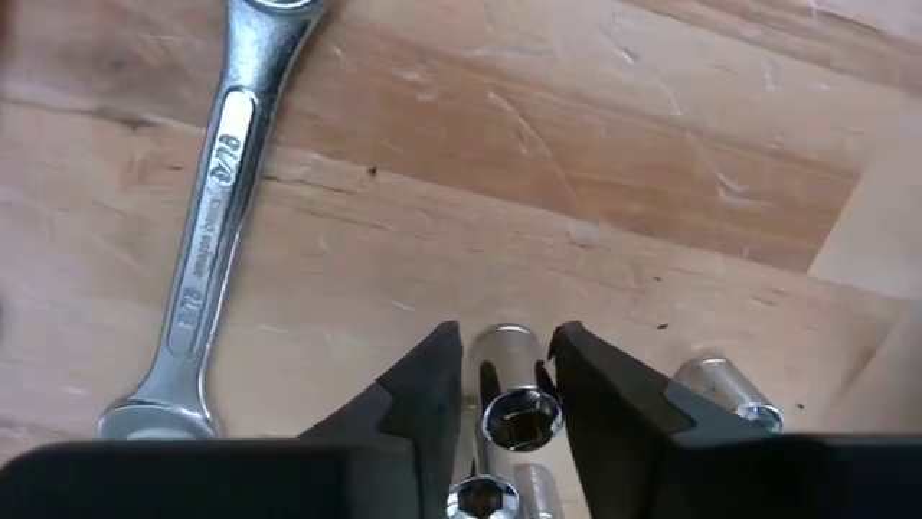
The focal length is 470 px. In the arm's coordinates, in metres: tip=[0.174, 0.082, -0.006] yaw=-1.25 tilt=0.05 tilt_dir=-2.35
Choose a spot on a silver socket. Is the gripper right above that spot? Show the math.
Silver socket: pixel (506, 392)
Spot straight below the gripper: (514, 341)
Gap right in the image ≈ -0.003 m
Gap up in the image ≈ -0.003 m
Image right, in the arm's axes = (cos(yaw), sin(yaw)) = (cos(-1.25), sin(-1.25)) = (0.315, -0.949)
Image up, in the arm's axes = (-sin(yaw), cos(yaw)) = (0.949, 0.315)
Move = gap right * image right + gap up * image up = -0.003 * (0.315, -0.949) + (-0.003) * (0.949, 0.315) = (-0.004, 0.002) m
Goal = tip + move = (0.174, 0.082) + (-0.004, 0.002) = (0.170, 0.084) m
Length of the move = sqrt((-0.004)^2 + 0.002^2) = 0.004 m
Lined up (within 0.02 m)? 0.004 < 0.02, so yes
